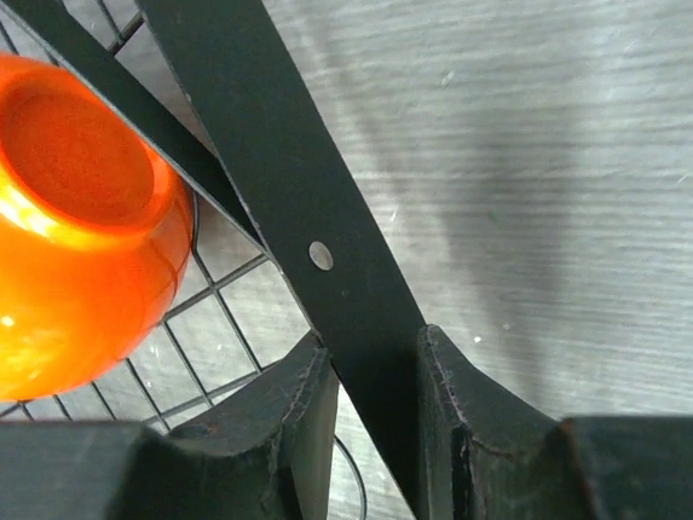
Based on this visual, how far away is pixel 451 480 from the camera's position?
7.0 centimetres

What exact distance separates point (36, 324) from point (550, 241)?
0.473 ft

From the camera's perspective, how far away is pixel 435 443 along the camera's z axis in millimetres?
92

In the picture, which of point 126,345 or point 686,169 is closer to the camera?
point 686,169

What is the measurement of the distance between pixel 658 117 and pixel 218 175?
0.388 ft

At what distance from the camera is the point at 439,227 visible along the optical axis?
6.72 inches

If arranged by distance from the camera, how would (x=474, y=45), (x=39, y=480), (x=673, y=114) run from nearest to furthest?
(x=39, y=480) < (x=673, y=114) < (x=474, y=45)

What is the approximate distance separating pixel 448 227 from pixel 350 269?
53mm

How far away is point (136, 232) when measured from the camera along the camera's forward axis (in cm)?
15.2

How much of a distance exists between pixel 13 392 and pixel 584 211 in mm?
169

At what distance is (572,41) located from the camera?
0.449 feet

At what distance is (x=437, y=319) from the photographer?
0.180 metres

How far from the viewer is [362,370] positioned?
125mm

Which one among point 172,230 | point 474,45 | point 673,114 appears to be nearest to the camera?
point 673,114

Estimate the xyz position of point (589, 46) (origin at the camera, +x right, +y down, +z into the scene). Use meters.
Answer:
(0.065, -0.057, 0.135)

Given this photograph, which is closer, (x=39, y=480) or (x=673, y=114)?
(x=39, y=480)

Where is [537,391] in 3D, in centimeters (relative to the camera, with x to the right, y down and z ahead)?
(6.4, 4.4, 16.9)

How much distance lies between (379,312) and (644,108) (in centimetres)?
8.8

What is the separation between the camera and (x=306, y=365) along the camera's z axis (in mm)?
108

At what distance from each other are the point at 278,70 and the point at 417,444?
10.0cm

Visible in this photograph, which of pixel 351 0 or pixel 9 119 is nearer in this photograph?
pixel 9 119

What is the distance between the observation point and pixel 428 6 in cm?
15.4

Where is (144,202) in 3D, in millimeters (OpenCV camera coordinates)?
(-59, -17, 159)
